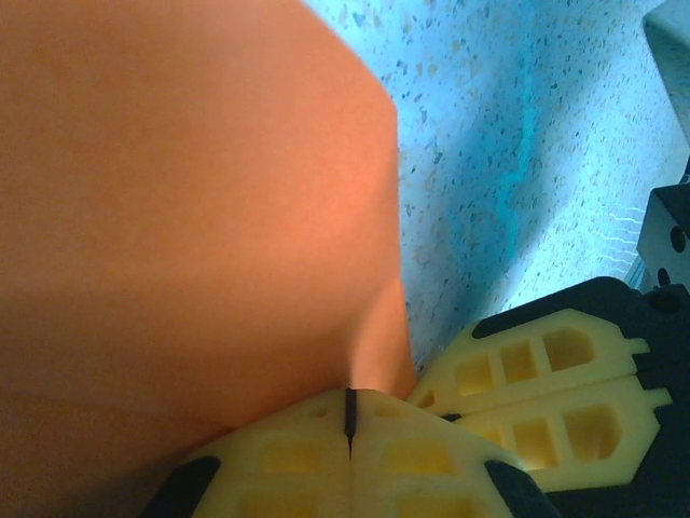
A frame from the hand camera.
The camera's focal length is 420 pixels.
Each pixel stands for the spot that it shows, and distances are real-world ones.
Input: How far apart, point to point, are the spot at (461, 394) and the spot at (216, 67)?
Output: Roughly 3.6 inches.
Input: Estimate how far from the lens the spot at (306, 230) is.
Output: Roughly 2.8 inches.
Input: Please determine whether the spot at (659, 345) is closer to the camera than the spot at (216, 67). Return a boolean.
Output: False
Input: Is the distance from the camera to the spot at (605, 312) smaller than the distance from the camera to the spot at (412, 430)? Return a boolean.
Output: False
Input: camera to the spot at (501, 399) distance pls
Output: Roughly 3.9 inches.
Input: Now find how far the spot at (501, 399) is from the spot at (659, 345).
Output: Roughly 1.3 inches.
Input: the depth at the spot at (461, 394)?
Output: Roughly 4.2 inches.
